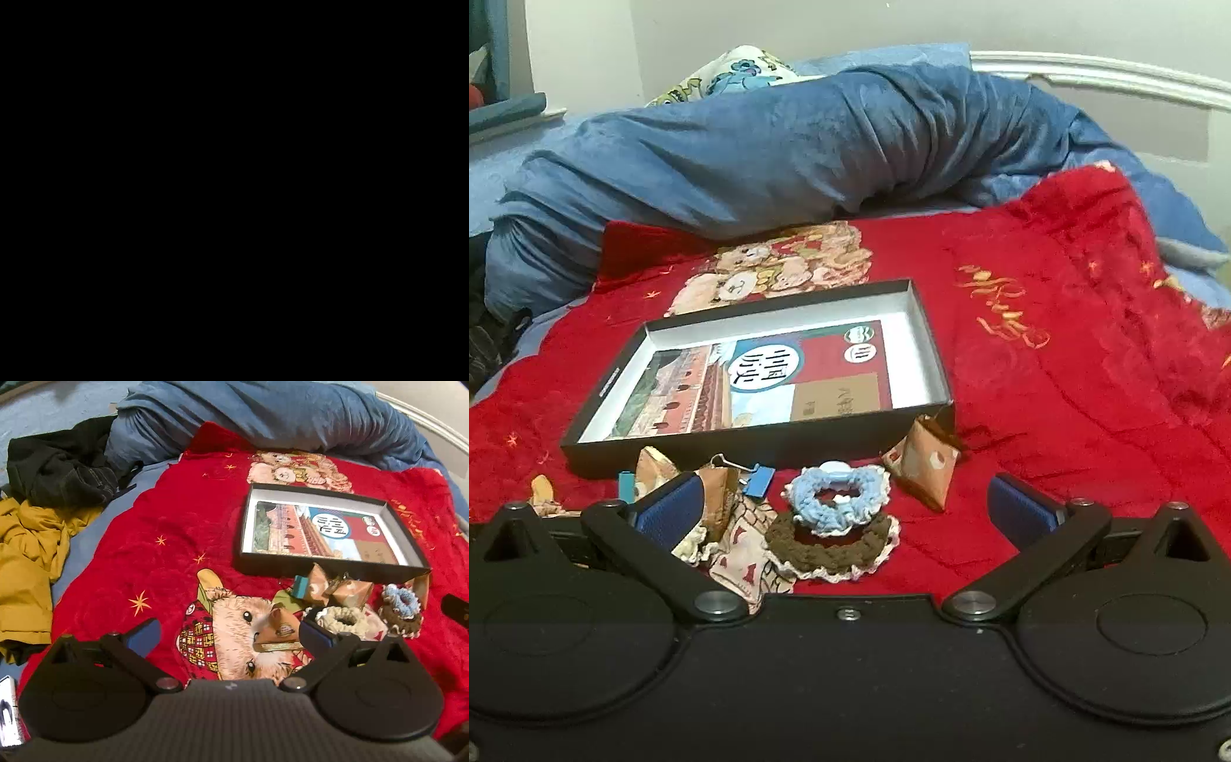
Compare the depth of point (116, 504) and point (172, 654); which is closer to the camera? point (172, 654)
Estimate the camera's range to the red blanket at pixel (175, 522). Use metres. 0.367
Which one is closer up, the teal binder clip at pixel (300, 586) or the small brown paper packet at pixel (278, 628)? small brown paper packet
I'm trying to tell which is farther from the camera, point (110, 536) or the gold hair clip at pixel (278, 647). point (110, 536)
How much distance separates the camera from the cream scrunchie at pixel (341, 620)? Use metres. 0.223
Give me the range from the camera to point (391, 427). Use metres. 0.504
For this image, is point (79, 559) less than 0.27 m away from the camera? No.
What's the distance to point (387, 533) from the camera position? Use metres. 0.361
